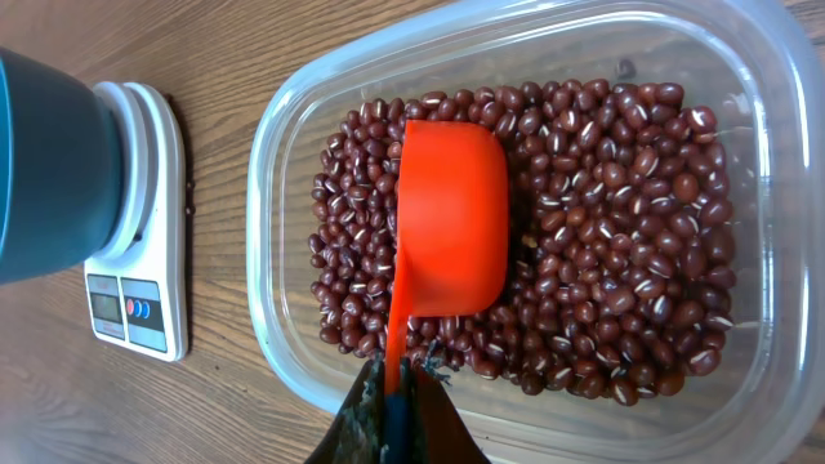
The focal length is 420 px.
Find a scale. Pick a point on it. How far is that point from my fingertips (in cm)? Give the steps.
Where the fingertips would meet: pixel (408, 383), depth ≈ 9.5 cm
Scale: pixel (134, 232), depth ≈ 30.9 cm
Ahead = object depth − fingertip depth = 30.9 − 9.5 = 21.4 cm
Right of the fingertips ≈ -20.4 cm
Down from the fingertips ≈ -3.3 cm
Distance = √(ahead² + right² + down²) = √(21.4² + (-20.4)² + (-3.3)²) = 29.7 cm
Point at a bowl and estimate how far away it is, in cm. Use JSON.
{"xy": [52, 168], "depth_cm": 25.2}
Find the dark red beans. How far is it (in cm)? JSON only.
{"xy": [606, 193], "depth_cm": 12.0}
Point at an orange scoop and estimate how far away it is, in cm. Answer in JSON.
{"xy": [451, 221], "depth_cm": 10.9}
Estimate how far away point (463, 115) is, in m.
0.140
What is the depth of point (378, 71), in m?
0.129
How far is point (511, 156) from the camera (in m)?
0.133
